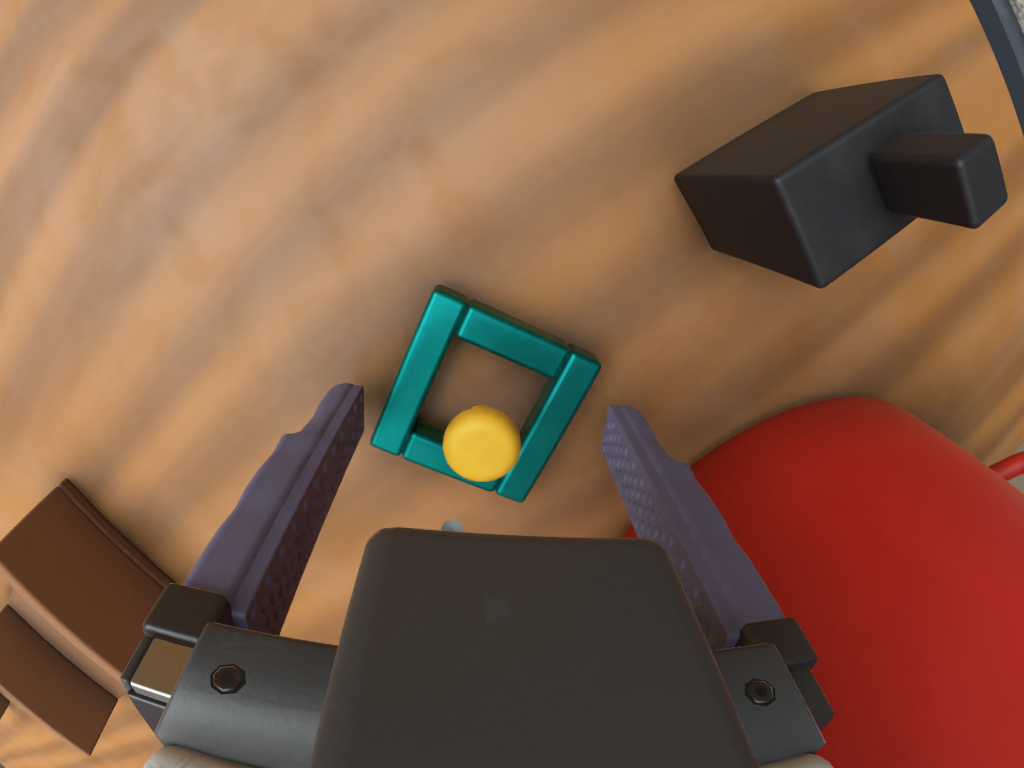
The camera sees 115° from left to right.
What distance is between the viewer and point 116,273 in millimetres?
152

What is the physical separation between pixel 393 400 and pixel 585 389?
63 millimetres

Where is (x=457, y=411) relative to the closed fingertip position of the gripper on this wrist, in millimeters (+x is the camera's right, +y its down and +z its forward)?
(-11, -1, 12)

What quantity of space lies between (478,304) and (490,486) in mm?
65

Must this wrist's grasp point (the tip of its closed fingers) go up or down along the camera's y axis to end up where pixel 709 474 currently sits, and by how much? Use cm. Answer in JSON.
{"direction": "down", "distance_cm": 2.3}

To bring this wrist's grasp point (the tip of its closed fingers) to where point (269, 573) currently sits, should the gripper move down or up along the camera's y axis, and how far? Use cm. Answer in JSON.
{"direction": "down", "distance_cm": 2.3}

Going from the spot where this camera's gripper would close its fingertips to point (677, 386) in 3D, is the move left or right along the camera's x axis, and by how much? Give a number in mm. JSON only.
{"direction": "right", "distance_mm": 70}

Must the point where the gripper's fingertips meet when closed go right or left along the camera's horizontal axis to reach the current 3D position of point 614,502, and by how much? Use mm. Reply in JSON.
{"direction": "right", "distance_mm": 50}

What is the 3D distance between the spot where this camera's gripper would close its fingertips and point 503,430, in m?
0.031

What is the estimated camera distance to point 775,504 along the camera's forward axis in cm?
14.7

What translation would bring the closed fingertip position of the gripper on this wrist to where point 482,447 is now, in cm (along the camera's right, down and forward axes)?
(0.1, 0.6, -2.9)

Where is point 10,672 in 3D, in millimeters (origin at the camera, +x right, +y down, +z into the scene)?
(-339, 195, 182)

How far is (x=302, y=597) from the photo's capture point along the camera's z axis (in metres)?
0.213

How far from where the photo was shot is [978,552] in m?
0.090

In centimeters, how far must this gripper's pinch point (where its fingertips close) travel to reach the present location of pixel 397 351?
3.8

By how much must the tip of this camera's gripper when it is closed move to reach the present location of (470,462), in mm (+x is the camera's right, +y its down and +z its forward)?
(-3, 11, -28)

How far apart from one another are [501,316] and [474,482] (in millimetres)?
60

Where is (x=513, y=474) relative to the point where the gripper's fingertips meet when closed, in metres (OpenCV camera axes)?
(0.009, 0.021, 0.009)

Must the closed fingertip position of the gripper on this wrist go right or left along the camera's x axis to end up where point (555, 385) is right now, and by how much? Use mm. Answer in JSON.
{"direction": "right", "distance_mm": 23}

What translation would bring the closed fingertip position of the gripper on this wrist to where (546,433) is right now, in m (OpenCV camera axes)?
(0.020, 0.006, 0.004)
